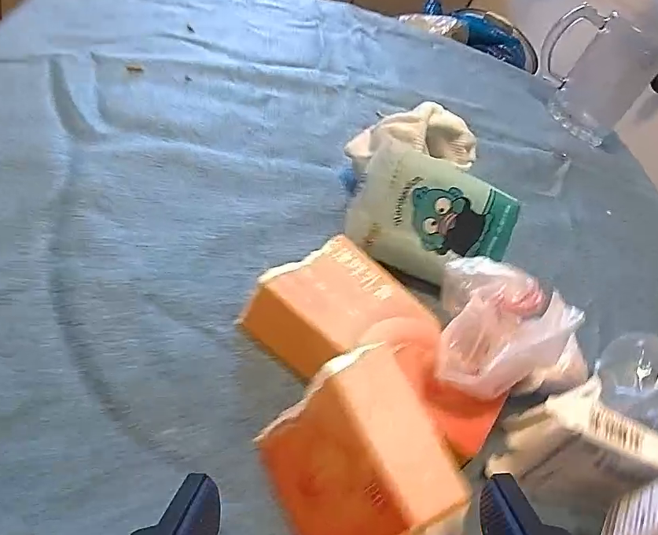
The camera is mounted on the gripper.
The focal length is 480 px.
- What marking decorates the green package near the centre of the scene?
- A cartoon character with large eyes
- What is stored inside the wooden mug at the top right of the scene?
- The mug is clear, not wooden.
- How far does pixel <112, 167> sit from pixel <82, 209> in mm? No need to be exact.
- around 33 millimeters
- Who's farther from the camera here, the orange box located at <362, 485> or pixel <564, 280>?
- pixel <564, 280>
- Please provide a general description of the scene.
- Several pieces of used packaging, including torn cartons and a crumpled translucent plastic bag, lie in a cluster on a cloth-covered surface. A clear handled mug stands near the far right edge, and the dark tips of a gripper are visible at the bottom.
- So how far is pixel <615, 20> from the orange box located at <362, 485> in mm? No need to be exact.
- around 527 millimeters
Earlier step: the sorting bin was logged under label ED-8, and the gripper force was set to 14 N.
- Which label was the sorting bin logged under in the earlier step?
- The sorting bin was logged under label ED-8.
